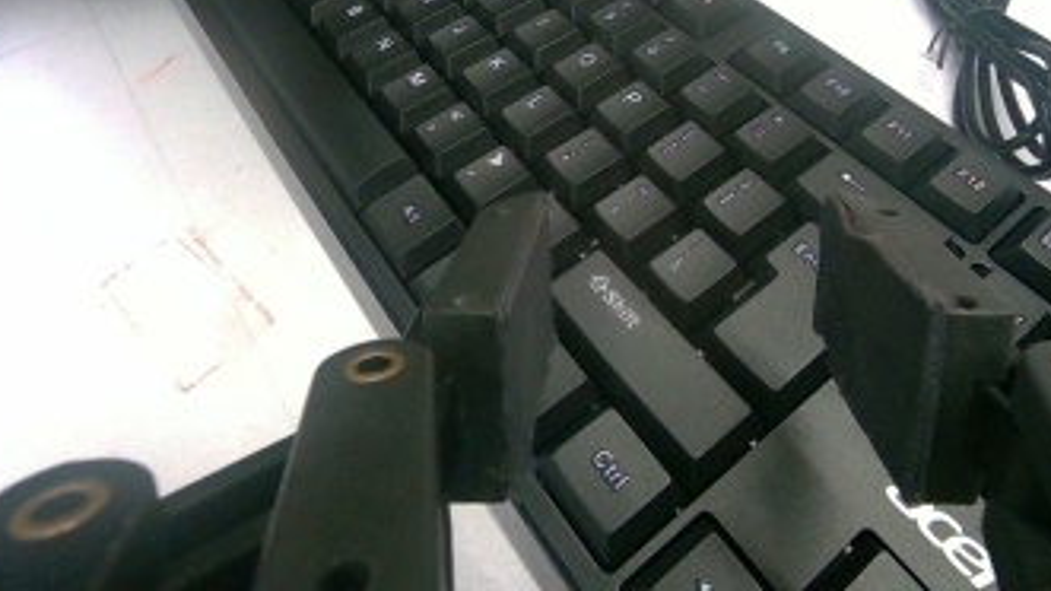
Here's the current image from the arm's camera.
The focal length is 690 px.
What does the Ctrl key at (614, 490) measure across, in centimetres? About 1.8 centimetres across.
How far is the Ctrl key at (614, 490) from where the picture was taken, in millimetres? That's 117 millimetres.
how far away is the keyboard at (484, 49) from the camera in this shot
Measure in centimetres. 18.6 centimetres from the camera.
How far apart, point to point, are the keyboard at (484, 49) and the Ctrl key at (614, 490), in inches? Roughly 4.7 inches.
